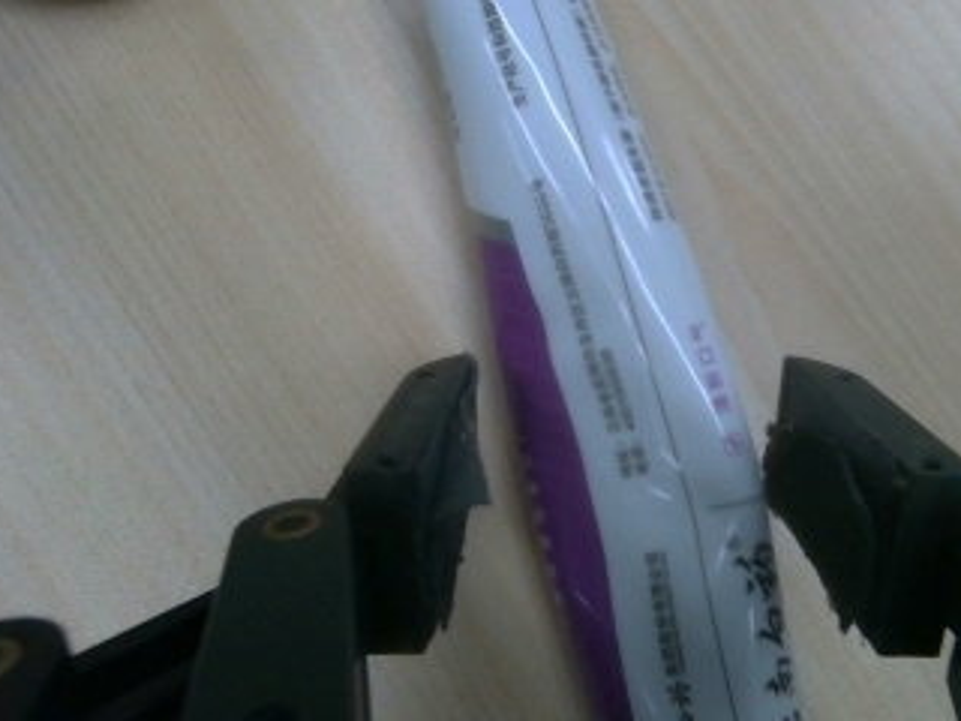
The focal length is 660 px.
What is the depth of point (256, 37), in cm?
12.4
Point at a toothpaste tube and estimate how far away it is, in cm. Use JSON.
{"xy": [635, 443], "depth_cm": 9.8}
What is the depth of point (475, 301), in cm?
12.4
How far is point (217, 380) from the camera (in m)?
0.12
